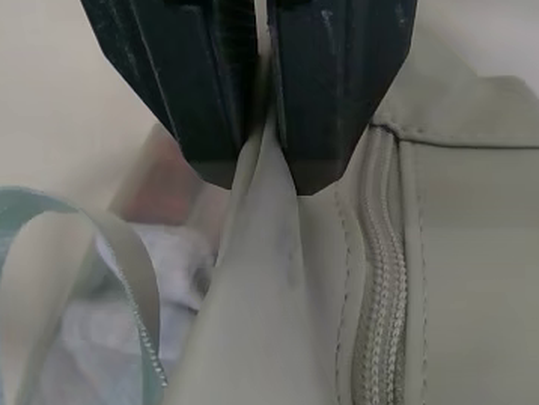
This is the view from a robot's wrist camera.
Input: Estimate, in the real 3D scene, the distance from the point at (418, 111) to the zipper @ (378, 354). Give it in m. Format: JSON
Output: {"answer_m": 0.061}
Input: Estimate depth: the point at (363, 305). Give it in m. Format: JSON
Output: {"answer_m": 0.099}
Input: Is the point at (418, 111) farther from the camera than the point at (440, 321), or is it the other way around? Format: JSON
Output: {"answer": "point at (418, 111)"}
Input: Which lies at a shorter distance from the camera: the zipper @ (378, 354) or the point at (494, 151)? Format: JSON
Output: {"answer": "zipper @ (378, 354)"}
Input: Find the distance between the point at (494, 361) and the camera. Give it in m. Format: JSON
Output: {"answer_m": 0.099}
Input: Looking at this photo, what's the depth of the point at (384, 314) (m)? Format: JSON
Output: {"answer_m": 0.099}
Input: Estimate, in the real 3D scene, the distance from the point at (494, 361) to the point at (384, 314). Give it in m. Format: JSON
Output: {"answer_m": 0.021}
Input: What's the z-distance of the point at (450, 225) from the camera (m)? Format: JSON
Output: {"answer_m": 0.112}
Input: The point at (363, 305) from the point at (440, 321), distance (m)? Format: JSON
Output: {"answer_m": 0.014}
